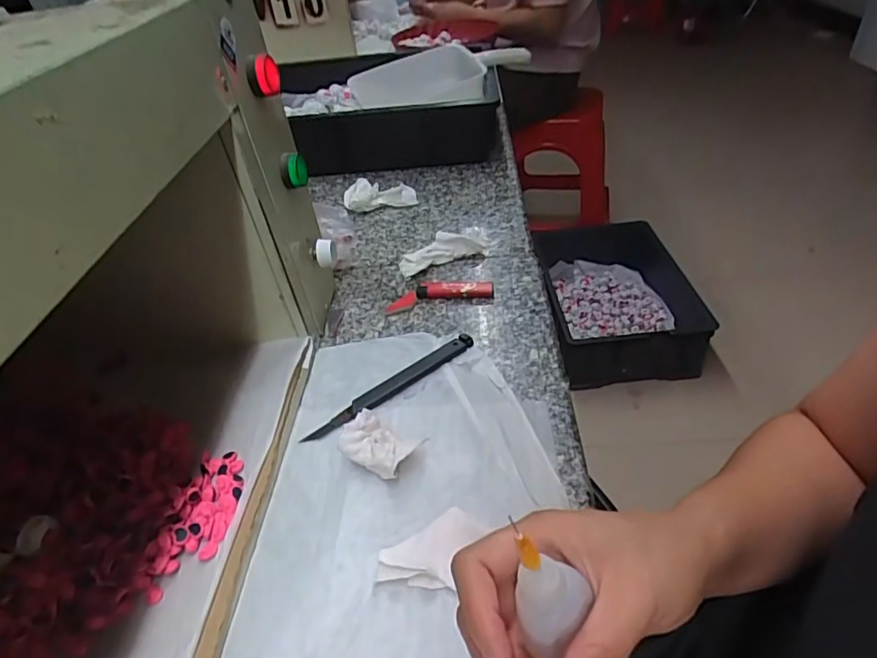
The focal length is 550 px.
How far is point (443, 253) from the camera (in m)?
0.583
